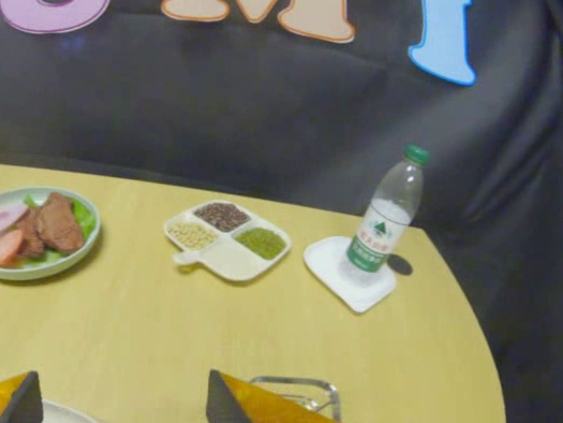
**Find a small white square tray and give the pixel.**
(345, 275)

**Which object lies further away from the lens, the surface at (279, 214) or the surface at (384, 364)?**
The surface at (279, 214), I'd say.

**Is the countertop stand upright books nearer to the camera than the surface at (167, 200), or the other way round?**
I can't find the countertop stand upright books in this picture.

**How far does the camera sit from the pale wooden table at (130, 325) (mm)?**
Approximately 320 millimeters.

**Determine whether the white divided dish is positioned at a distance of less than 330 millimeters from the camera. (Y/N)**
N

